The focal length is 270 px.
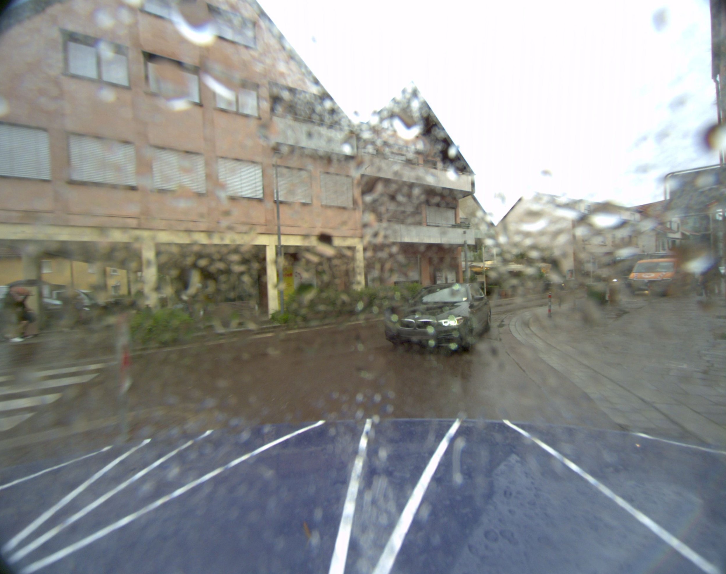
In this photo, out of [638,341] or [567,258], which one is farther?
[567,258]

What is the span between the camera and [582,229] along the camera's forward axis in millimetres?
26381

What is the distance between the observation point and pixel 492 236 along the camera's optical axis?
1299 inches

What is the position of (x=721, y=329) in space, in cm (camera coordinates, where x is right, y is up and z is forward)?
(980, -115, 699)

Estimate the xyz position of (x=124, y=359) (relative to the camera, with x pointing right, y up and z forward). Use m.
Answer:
(-6.09, -1.84, 7.01)

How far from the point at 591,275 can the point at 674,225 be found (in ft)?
95.4

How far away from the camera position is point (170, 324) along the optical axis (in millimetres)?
7698

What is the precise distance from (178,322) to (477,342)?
8482mm

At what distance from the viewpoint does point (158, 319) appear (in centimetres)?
782

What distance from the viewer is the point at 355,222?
12.5 m

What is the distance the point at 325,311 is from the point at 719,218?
9519 millimetres

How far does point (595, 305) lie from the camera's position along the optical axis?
12473mm

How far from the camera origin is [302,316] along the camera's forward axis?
32.4 ft

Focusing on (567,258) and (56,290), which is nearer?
(56,290)

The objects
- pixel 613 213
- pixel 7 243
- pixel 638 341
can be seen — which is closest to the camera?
pixel 638 341

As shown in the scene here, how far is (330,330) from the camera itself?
1011 centimetres

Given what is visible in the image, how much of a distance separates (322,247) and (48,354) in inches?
347

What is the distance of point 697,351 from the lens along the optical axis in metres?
5.27

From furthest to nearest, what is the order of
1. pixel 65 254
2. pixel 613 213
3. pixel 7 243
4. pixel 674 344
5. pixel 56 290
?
pixel 613 213
pixel 56 290
pixel 65 254
pixel 7 243
pixel 674 344

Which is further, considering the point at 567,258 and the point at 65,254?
the point at 567,258

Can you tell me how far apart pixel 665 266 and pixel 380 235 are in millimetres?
18169

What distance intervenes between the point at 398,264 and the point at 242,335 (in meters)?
10.8

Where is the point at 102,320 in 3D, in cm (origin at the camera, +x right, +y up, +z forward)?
(-1131, -143, 1192)
